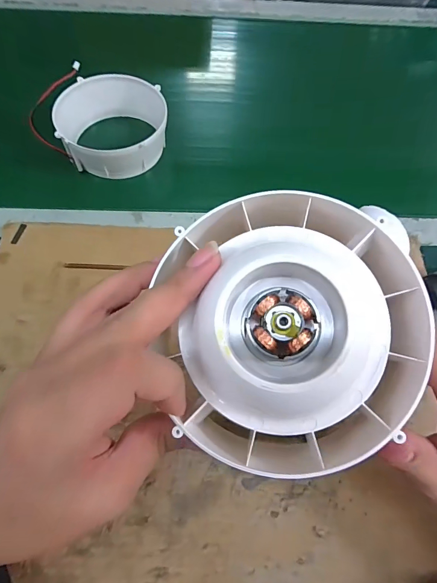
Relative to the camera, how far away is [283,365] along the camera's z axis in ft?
0.51

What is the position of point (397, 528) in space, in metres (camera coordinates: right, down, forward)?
(0.143, 0.190, 0.268)

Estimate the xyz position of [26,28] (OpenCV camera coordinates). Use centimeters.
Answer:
(-32.2, -43.9, 58.7)

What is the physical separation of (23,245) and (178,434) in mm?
301

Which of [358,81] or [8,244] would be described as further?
[358,81]

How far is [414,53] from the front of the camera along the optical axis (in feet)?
2.55

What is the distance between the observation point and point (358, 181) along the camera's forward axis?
3.205 ft

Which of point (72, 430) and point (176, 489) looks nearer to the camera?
point (72, 430)

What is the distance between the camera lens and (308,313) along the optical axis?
0.14 metres

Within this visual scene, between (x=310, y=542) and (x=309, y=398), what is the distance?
0.622ft

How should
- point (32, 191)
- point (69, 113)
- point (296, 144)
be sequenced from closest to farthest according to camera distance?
point (69, 113) → point (32, 191) → point (296, 144)

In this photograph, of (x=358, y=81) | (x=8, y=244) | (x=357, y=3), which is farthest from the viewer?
(x=358, y=81)

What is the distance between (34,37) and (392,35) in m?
0.72

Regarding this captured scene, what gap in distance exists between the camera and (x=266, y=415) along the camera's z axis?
147 mm

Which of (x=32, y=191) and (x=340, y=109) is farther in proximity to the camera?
(x=340, y=109)

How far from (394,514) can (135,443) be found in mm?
240

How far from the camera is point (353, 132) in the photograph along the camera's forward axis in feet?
2.96

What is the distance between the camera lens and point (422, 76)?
0.80 meters

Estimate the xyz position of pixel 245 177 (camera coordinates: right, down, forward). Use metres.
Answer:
(0.074, -0.320, 0.980)

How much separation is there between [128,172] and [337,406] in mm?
370

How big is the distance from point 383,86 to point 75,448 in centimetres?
99.3

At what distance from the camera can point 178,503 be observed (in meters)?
0.27

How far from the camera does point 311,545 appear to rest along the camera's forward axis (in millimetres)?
259
